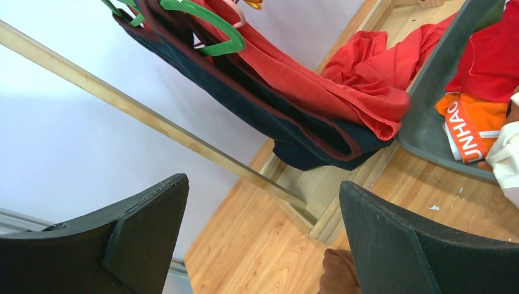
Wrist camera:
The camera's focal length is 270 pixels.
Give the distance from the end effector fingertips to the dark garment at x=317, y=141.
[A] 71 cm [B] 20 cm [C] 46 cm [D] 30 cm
B
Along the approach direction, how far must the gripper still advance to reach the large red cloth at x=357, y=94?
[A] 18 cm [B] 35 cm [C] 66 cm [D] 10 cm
A
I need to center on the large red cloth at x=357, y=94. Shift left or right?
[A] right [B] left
A
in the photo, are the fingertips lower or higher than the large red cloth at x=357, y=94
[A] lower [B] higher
A
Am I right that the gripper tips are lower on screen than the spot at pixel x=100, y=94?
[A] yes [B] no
A
